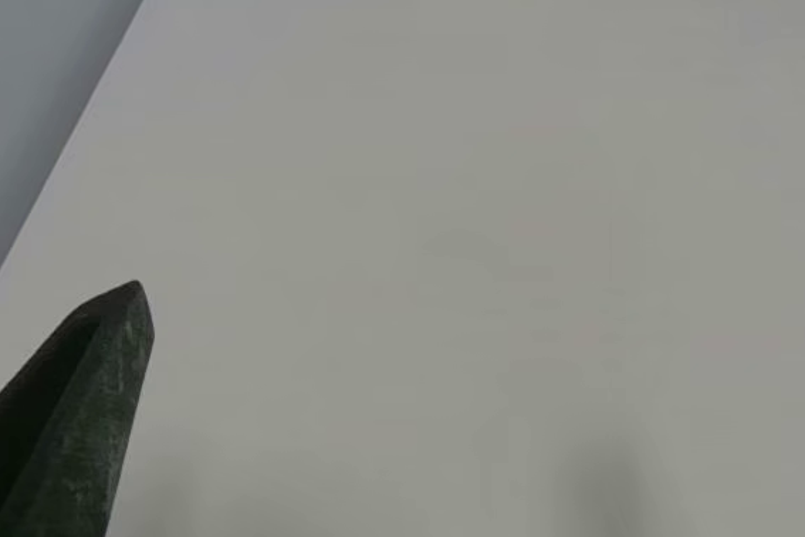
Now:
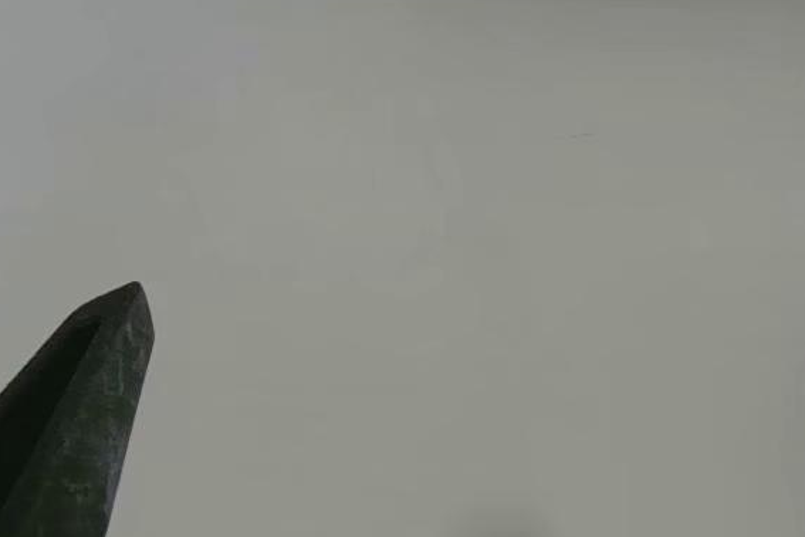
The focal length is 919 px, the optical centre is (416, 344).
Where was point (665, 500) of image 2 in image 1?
out of view
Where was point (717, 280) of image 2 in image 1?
out of view
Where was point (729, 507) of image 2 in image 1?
out of view
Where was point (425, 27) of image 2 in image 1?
out of view
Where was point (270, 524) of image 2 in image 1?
out of view
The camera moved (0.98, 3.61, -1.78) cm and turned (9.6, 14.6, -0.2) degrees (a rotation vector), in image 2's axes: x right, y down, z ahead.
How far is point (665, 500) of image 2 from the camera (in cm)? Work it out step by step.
Same point in image 1: out of view, so can't triangulate
Depth ≈ 20.7 cm
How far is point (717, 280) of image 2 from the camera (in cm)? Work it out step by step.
Same point in image 1: out of view, so can't triangulate
Depth ≈ 25.7 cm
